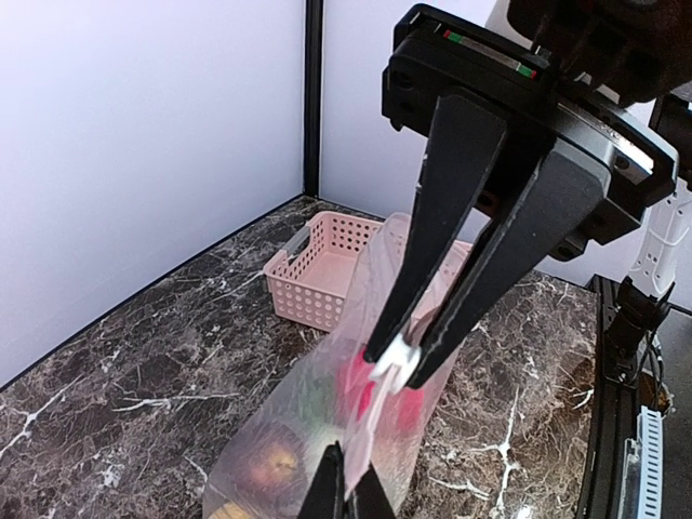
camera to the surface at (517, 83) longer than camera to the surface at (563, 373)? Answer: No.
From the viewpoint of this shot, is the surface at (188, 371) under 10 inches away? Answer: No.
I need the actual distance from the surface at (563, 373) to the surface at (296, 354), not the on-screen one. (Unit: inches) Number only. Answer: 15.3
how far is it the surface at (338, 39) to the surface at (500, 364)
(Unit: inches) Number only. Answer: 29.2
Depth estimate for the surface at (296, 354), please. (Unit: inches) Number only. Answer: 19.2
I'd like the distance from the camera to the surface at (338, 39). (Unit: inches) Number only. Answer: 29.4
